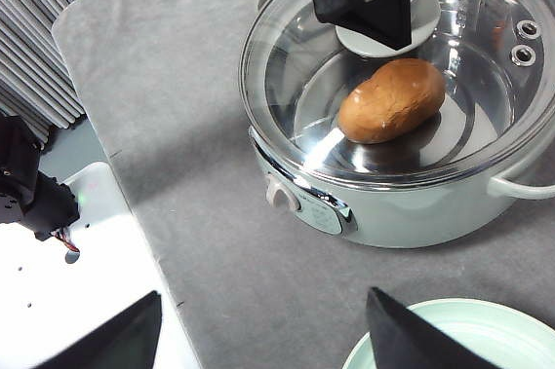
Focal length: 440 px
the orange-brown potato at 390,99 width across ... 58 millimetres.
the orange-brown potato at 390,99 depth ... 360 millimetres.
